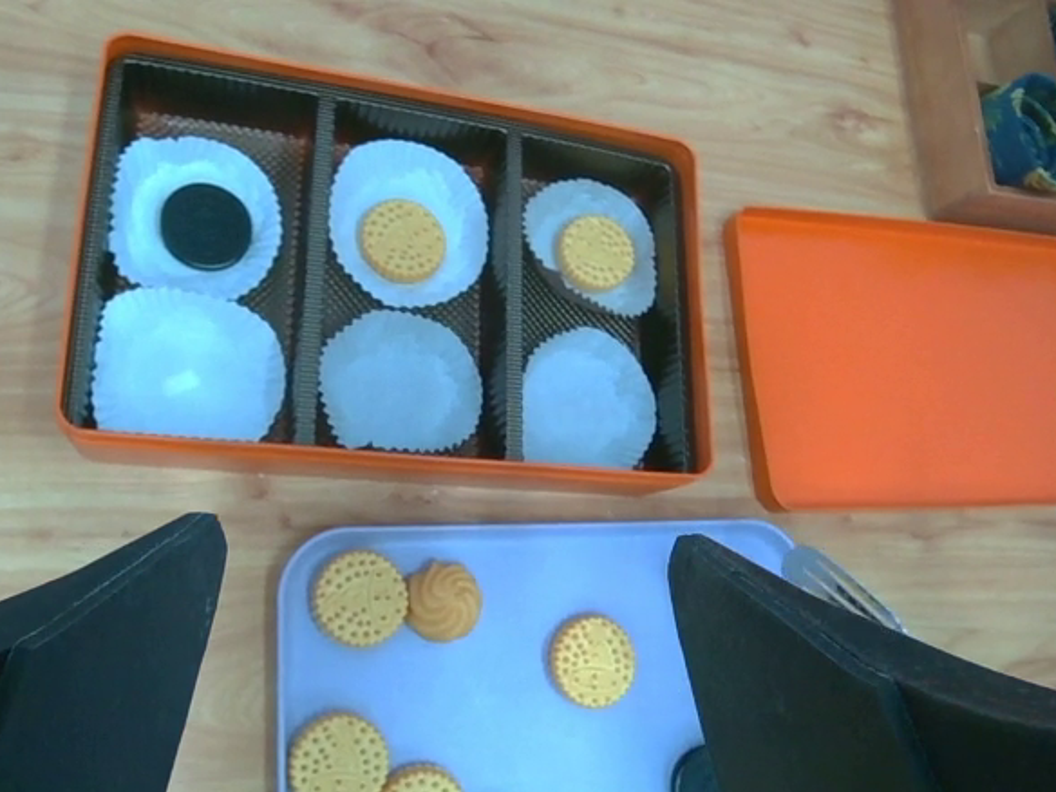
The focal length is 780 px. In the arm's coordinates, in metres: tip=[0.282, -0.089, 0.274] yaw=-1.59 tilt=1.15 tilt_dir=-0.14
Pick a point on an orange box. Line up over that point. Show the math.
Orange box: at (290, 113)
Where the gripper would land: (309, 605)
Error right in the image ≈ -0.029 m
Error up in the image ≈ 0.252 m
Image right, in the arm's axes = (cos(yaw), sin(yaw)) = (cos(-1.59), sin(-1.59)) = (-0.019, -1.000)
Image up, in the arm's axes = (-sin(yaw), cos(yaw)) = (1.000, -0.019)
Move = error right × image right + error up × image up = -0.029 × (-0.019, -1.000) + 0.252 × (1.000, -0.019) = (0.253, 0.024) m
Target = tip + move = (0.282, -0.089) + (0.253, 0.024) = (0.535, -0.065) m
Length of the move = √(0.253² + 0.024²) = 0.254 m
Lined up before the move (within 0.02 m)? 0.254 ≥ 0.02, so no
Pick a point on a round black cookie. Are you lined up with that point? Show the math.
Round black cookie: at (205, 217)
Where the gripper would land: (309, 605)
Error right in the image ≈ -0.067 m
Error up in the image ≈ 0.194 m
Image right, in the arm's axes = (cos(yaw), sin(yaw)) = (cos(-1.59), sin(-1.59)) = (-0.019, -1.000)
Image up, in the arm's axes = (-sin(yaw), cos(yaw)) = (1.000, -0.019)
Move = error right × image right + error up × image up = -0.067 × (-0.019, -1.000) + 0.194 × (1.000, -0.019) = (0.195, 0.063) m
Target = tip + move = (0.282, -0.089) + (0.195, 0.063) = (0.477, -0.026) m
Length of the move = √(0.195² + 0.063²) = 0.205 m
Lined up (within 0.02 m)? 0.205 ≥ 0.02, so no
